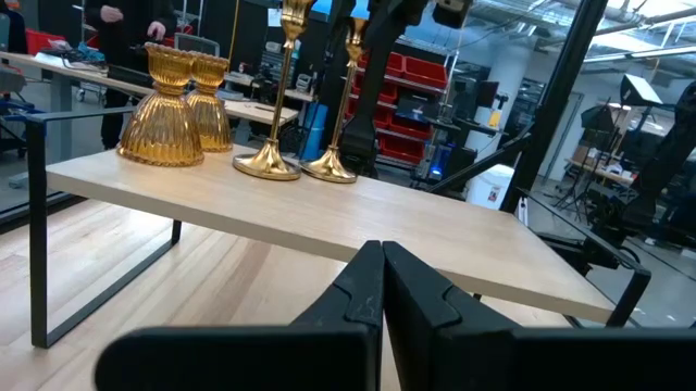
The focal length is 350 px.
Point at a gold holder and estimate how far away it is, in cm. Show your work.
Pixel: (211, 120)
Edges: (205, 55), (210, 151)
Size in the image = √((210 - 205)² + (151 - 55)²) = 96 px
True size ≈ 9.5 cm
Distance = focal length × true size / size in the image = 350 × 9.5 / 96 = 34.6 cm
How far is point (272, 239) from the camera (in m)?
0.230
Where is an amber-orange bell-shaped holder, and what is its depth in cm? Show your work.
Pixel: (160, 141)
Edges: (157, 165), (186, 53)
Size in the image = √((186 - 157)² + (165 - 53)²) = 116 px
True size ≈ 9.6 cm
Distance = focal length × true size / size in the image = 350 × 9.6 / 116 = 29.0 cm
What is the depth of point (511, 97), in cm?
376.0
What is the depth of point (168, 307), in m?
0.341
